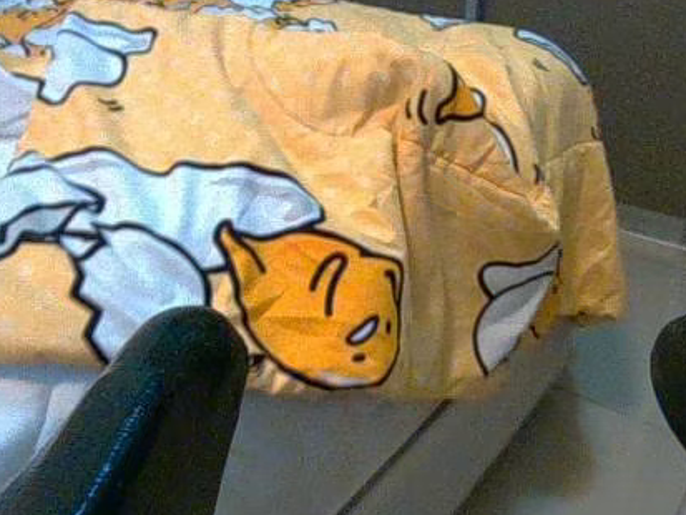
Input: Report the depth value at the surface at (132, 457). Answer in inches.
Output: Roughly 2.6 in
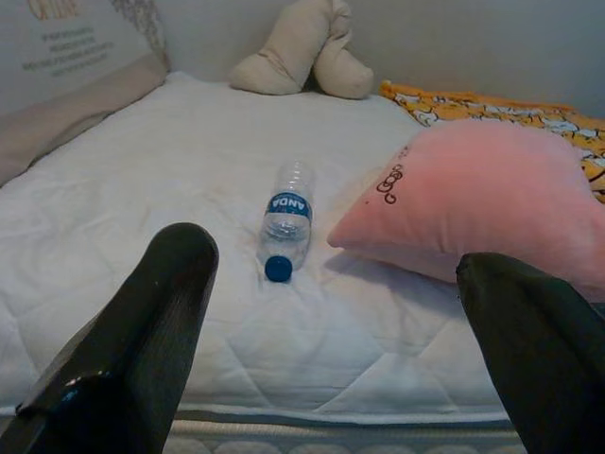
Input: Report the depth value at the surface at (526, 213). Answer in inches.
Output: Roughly 13.2 in
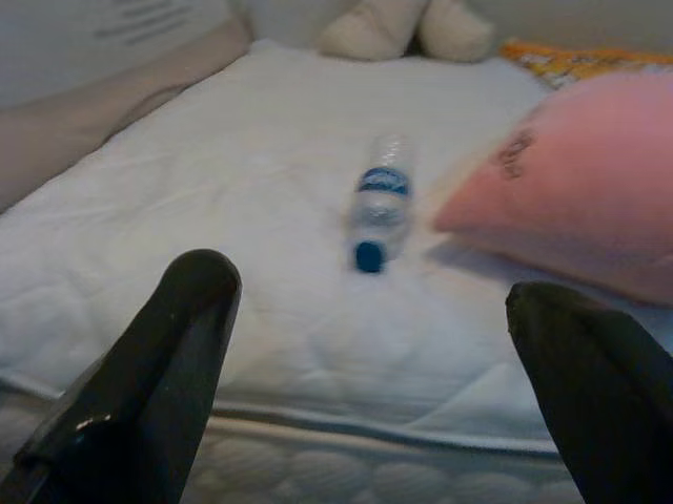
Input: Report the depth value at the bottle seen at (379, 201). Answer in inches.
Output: Roughly 16.3 in
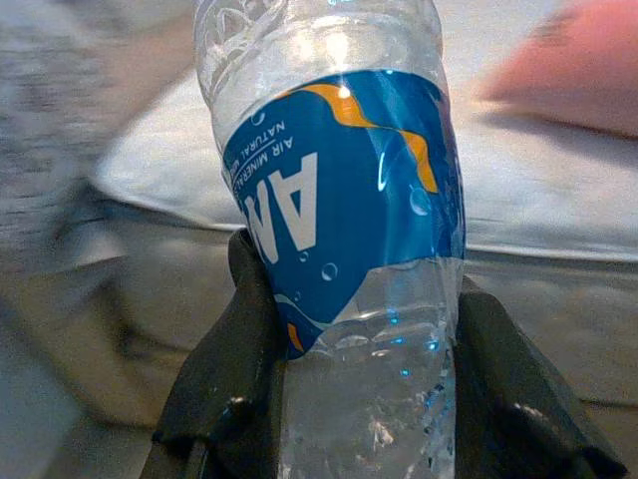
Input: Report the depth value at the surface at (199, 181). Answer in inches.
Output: Roughly 17.3 in
